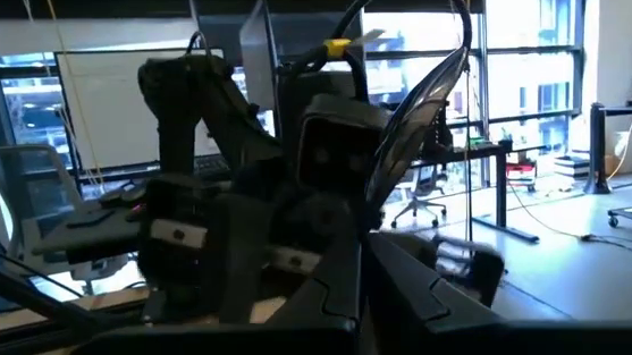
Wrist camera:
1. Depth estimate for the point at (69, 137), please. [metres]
2.85 m
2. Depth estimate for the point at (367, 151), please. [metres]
0.20 m
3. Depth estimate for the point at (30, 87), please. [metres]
3.00 m
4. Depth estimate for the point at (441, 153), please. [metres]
2.44 m
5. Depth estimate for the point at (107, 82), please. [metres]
2.85 m
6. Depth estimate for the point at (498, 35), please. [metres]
4.04 m
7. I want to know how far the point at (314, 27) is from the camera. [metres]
3.53 m
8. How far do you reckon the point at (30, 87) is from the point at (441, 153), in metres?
3.20 m
